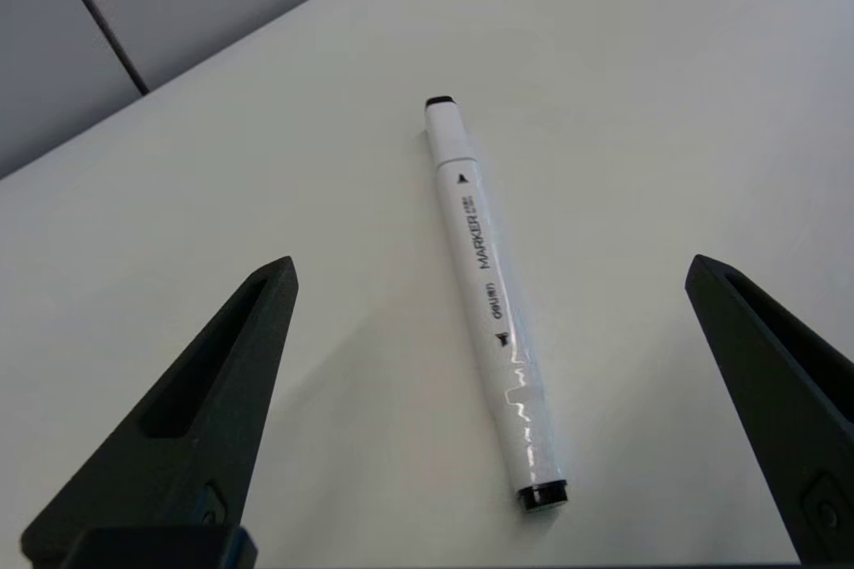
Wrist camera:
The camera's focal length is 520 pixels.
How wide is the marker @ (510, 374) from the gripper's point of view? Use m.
About 0.016 meters.

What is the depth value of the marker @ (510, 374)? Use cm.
About 14.7 centimeters.

